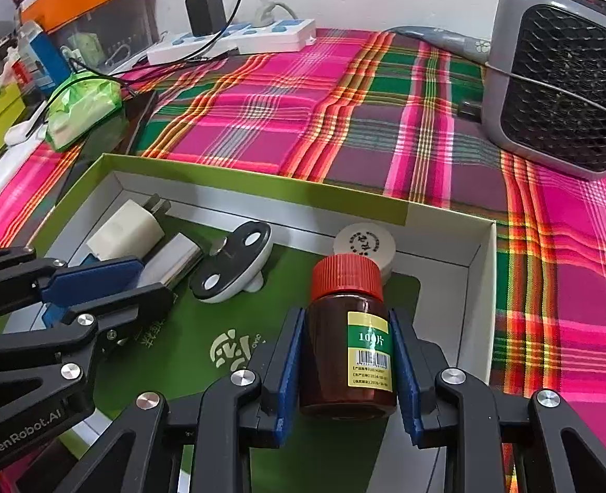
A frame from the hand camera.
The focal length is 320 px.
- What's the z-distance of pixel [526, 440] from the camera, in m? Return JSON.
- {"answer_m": 0.056}
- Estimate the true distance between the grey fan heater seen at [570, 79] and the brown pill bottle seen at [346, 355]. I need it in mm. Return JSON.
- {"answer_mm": 194}
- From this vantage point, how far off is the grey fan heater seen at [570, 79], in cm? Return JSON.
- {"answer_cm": 11.8}
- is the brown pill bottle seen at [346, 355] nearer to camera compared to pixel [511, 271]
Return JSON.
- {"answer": true}
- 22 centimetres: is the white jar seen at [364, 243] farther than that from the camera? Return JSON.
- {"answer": false}
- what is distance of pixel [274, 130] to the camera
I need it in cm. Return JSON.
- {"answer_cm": 22.6}
